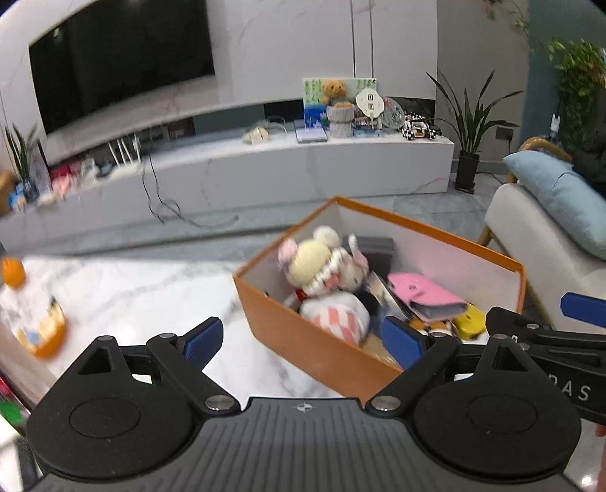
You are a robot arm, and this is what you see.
[INFO] distance from camera to the spot at (215, 55) (inches): 44
[INFO] camera-to-spot at (205, 215) distance (inches): 56
[INFO] lens-to-spot at (85, 330) distance (inches): 15
[INFO] more distant of the spot at (494, 259) / the spot at (219, 44): spot at (219, 44)
[INFO] the spot at (342, 187) observed depth (inches): 55
